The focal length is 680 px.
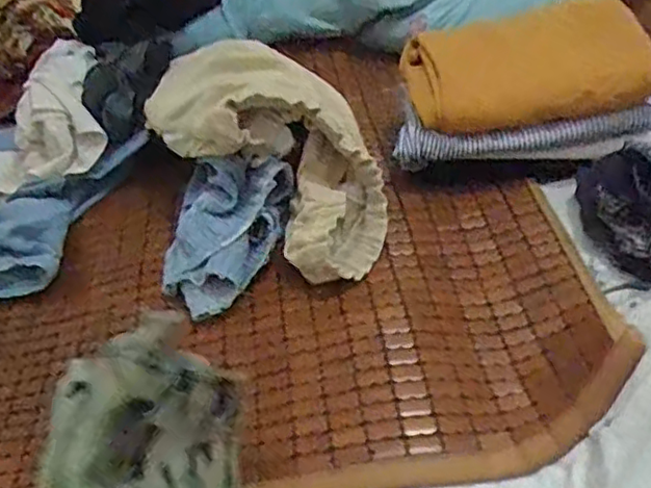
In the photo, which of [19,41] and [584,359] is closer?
[584,359]

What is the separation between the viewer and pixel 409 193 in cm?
75.8

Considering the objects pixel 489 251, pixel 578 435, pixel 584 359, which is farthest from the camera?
pixel 489 251

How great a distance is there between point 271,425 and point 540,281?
287 millimetres

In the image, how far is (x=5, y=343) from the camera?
659 mm

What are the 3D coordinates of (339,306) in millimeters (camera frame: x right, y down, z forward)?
(13, 57, 626)

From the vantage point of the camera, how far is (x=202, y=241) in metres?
0.658

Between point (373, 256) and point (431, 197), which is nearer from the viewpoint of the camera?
point (373, 256)

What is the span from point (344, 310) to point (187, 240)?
16.8 centimetres

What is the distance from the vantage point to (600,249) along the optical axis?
651 mm

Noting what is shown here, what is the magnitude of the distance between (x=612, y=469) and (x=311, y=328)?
27.3cm

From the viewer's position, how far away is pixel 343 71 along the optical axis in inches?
38.32

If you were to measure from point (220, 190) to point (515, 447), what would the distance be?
0.364 metres

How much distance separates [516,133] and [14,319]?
0.545 metres

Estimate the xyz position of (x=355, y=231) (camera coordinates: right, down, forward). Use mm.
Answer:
(30, -12, 678)

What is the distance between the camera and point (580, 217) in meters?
0.684

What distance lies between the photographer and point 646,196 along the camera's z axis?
598mm

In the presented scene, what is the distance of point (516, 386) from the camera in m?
0.565

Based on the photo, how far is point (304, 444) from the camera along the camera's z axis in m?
0.524

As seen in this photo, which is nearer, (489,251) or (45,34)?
(489,251)

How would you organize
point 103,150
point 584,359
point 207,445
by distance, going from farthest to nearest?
point 103,150 → point 584,359 → point 207,445

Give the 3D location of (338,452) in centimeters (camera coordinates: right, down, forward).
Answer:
(1.0, 15.8, 51.9)

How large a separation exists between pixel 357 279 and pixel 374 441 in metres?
0.171
